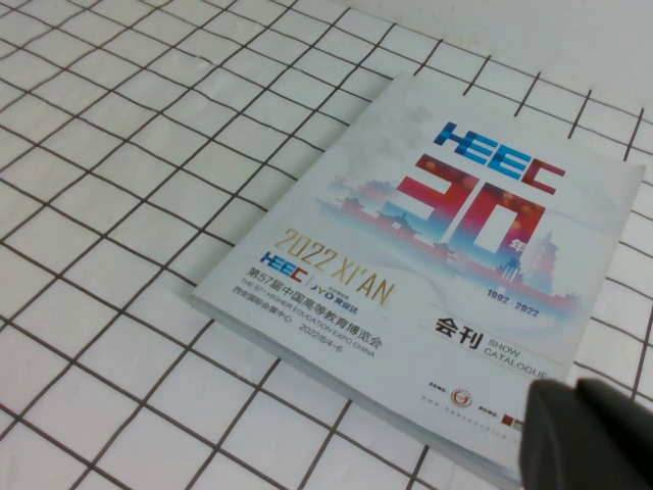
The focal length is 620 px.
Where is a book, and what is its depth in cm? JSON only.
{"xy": [429, 235], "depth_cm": 43.0}
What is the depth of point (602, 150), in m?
0.525
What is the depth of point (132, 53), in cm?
54.2
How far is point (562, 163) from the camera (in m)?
0.492
